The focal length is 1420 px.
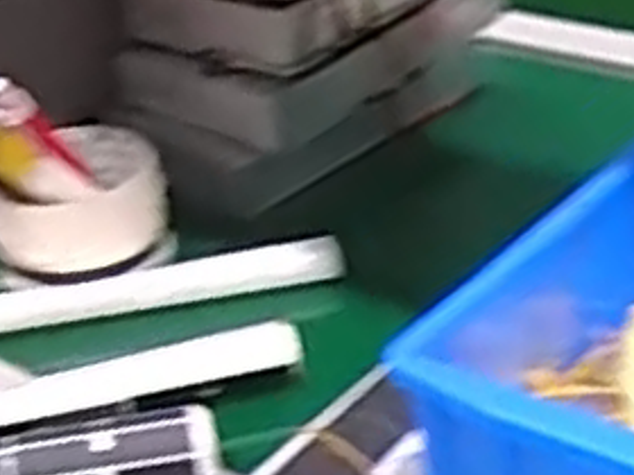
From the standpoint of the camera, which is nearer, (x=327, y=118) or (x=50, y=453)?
(x=50, y=453)

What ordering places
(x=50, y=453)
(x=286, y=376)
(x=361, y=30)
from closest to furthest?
(x=50, y=453) → (x=286, y=376) → (x=361, y=30)

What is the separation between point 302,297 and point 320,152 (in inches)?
4.46

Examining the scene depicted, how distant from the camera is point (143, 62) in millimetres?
761

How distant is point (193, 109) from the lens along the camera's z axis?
757 millimetres

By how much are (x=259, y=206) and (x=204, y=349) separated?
17.4 cm

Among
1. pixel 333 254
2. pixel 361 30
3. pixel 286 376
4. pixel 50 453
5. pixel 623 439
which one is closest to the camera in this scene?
pixel 623 439

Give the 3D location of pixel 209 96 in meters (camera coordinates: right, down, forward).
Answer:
(-0.057, -0.075, 0.754)

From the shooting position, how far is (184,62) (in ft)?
2.480

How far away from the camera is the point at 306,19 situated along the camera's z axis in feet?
2.384

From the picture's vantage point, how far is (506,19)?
0.857 meters

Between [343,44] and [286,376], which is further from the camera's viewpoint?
[343,44]

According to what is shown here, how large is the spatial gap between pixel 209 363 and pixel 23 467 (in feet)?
0.318

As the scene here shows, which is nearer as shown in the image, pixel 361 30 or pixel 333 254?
pixel 333 254

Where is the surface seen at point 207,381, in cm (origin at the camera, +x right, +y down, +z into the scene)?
(-4.6, 6.1, 59.8)

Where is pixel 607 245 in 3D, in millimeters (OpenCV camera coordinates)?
(97, 3, 480)

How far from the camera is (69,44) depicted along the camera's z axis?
2.576 feet

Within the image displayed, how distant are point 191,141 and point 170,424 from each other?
241 millimetres

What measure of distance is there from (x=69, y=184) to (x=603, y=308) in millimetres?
274

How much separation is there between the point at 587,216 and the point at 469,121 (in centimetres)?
38.4

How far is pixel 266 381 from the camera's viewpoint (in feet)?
1.997

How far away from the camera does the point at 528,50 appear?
0.870 m

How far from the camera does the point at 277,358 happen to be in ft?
1.974
